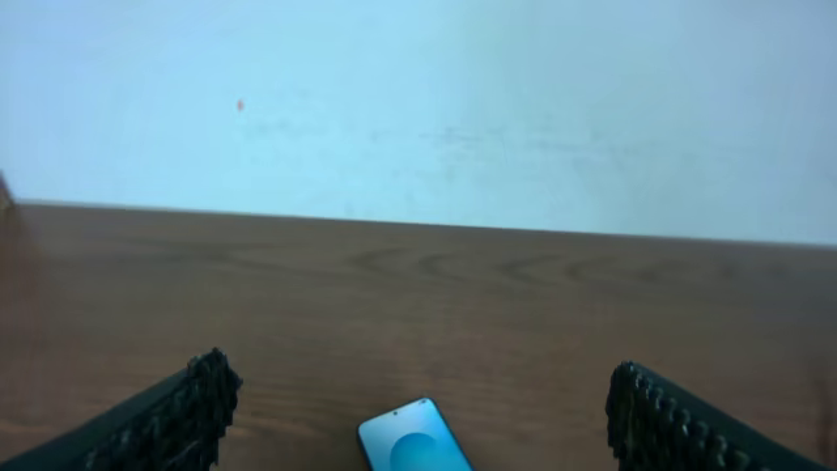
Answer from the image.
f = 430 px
Input: For a straight-on approach to the phone seen at (408, 442), what lateral and vertical repositioning does the gripper need first?
Output: 11 millimeters left; 241 millimeters down
Input: Looking down the gripper's axis, how far ahead of the tips is the phone seen at (408, 442)?
Output: 173 millimeters
